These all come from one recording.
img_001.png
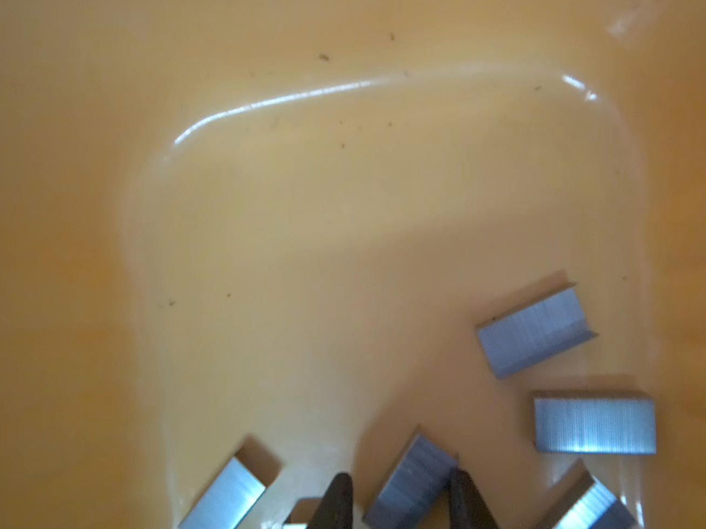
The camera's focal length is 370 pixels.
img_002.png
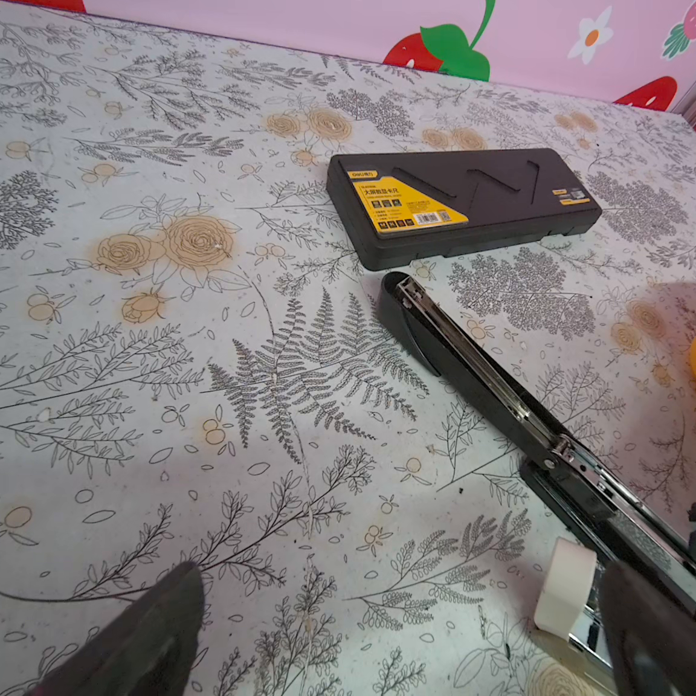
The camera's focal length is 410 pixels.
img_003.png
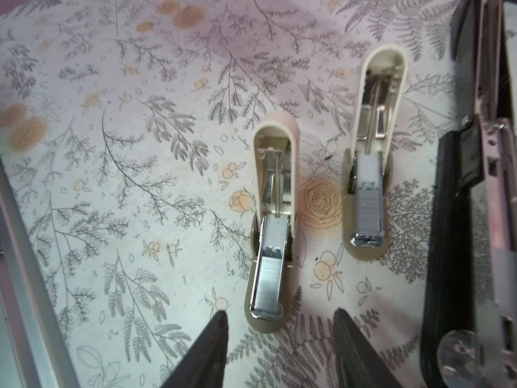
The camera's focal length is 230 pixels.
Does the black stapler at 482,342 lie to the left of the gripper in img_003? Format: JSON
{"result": false}
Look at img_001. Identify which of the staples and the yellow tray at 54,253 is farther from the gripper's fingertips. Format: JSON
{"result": "yellow tray"}
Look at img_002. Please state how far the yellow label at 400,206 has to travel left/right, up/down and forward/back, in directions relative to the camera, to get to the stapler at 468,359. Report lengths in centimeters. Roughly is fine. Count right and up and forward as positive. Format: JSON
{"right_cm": 4, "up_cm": -10, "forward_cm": -5}
